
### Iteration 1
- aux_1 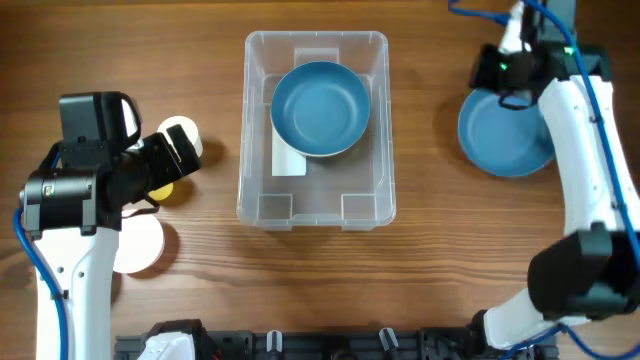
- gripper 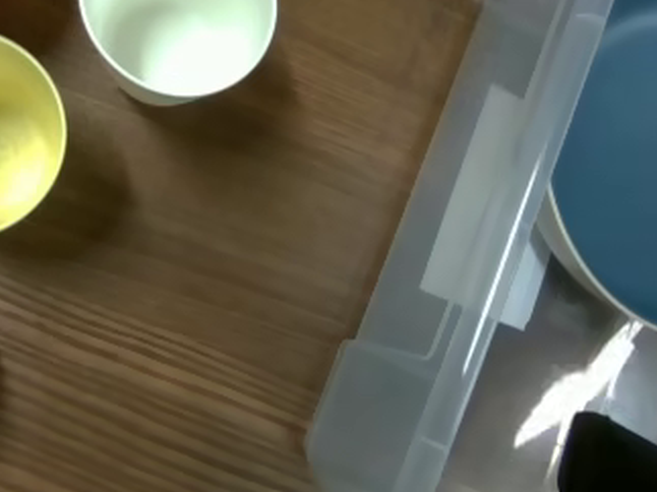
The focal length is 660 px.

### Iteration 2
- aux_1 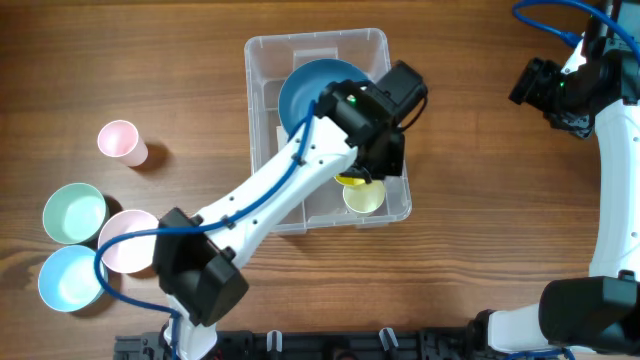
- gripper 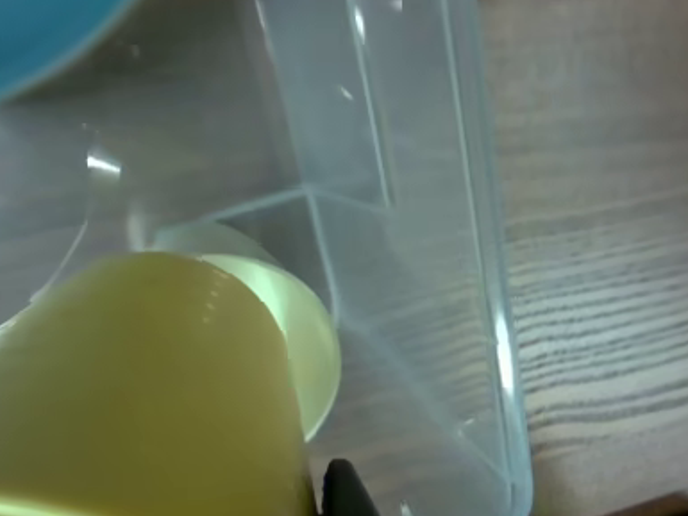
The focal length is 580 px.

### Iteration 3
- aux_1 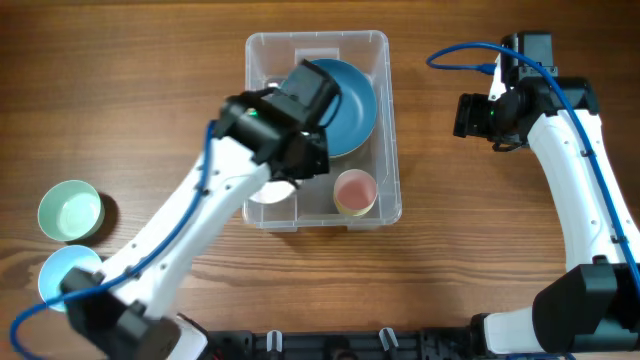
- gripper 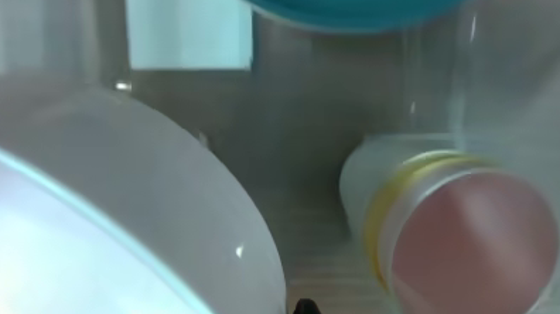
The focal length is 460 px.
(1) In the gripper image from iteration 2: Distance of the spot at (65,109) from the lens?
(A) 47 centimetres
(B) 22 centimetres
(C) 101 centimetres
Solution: (B) 22 centimetres
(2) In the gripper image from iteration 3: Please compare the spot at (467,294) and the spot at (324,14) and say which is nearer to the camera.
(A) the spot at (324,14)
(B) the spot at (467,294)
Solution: (B) the spot at (467,294)
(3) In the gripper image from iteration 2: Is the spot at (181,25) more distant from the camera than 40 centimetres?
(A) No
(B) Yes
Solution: (A) No
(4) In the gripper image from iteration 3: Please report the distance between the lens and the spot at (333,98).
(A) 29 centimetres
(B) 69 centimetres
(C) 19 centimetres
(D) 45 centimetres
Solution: (A) 29 centimetres
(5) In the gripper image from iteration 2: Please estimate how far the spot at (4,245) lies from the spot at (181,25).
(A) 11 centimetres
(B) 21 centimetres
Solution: (A) 11 centimetres
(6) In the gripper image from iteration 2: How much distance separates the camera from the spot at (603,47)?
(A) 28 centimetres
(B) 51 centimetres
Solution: (A) 28 centimetres
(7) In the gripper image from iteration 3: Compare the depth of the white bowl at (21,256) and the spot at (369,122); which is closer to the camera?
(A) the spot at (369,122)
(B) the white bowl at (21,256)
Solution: (B) the white bowl at (21,256)
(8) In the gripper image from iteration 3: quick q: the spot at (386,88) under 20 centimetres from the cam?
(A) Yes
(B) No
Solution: (B) No
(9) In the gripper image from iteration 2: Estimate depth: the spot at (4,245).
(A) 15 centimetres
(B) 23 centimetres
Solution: (B) 23 centimetres
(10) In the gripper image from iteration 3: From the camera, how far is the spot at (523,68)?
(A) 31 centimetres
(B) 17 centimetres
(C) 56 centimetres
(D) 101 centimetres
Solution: (A) 31 centimetres
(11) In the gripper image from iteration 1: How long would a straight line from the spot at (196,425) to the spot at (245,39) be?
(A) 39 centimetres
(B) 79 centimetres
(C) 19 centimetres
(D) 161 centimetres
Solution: (C) 19 centimetres
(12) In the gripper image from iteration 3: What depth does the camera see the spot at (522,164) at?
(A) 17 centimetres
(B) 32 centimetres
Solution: (B) 32 centimetres
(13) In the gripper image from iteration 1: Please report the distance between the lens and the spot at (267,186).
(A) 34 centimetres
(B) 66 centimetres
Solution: (A) 34 centimetres
